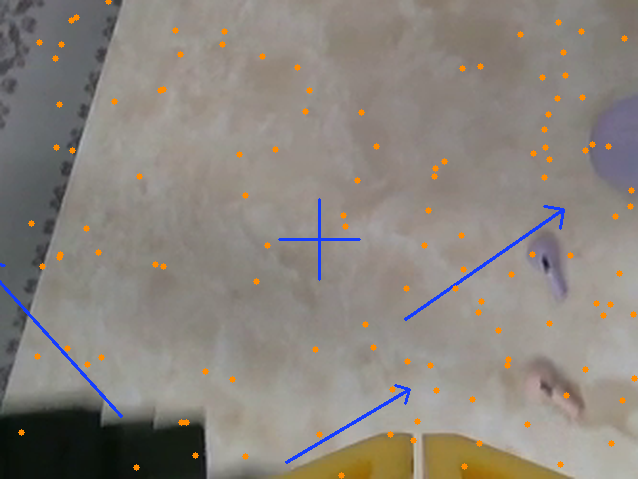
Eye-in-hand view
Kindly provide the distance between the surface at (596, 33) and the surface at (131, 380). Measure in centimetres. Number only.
41.8

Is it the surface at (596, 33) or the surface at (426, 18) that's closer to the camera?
surface at (596, 33)

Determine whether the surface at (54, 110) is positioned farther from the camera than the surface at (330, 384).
yes

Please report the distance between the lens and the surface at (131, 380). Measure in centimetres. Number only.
59.8

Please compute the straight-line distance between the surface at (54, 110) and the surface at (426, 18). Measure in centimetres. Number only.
43.1

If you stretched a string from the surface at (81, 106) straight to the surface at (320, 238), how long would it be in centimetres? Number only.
38.8

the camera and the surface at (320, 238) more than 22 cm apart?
yes

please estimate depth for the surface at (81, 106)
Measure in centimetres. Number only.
77.8

